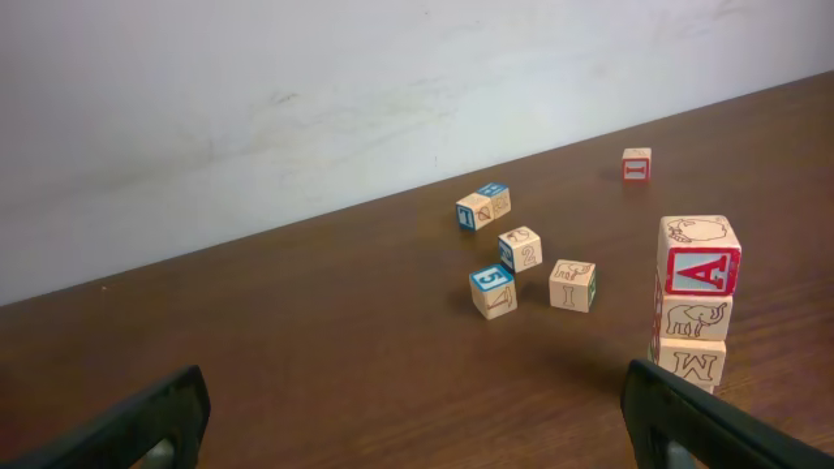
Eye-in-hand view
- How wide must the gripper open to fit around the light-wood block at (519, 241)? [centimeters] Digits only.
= 4.1
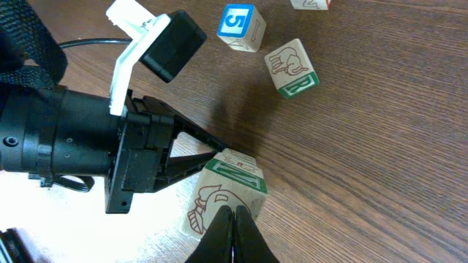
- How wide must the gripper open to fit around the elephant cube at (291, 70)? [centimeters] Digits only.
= 3.0
